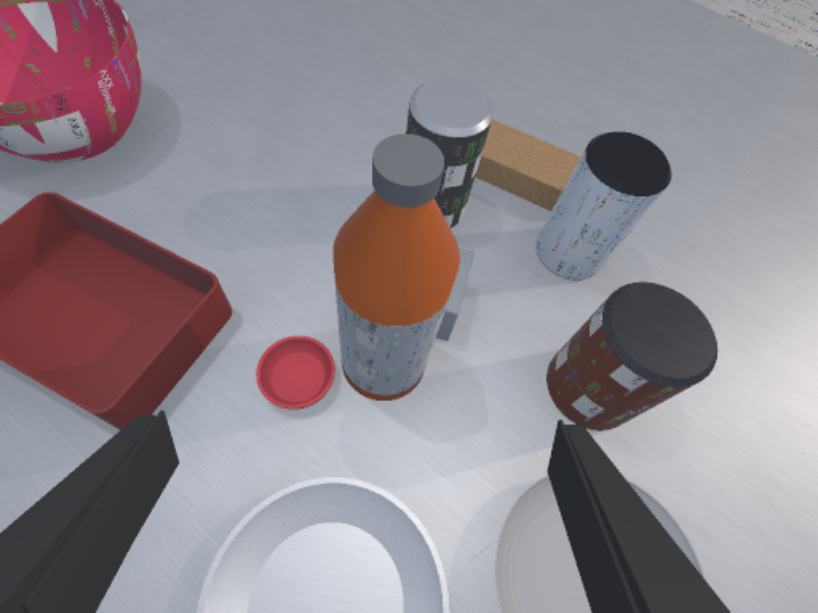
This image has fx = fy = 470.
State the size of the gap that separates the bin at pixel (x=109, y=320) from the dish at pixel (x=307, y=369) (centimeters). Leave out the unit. 4.8
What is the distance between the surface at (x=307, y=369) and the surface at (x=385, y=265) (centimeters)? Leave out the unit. 17.7
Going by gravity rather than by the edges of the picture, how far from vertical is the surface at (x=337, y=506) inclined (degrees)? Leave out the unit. 69
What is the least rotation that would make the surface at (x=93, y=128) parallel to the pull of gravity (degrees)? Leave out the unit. 19
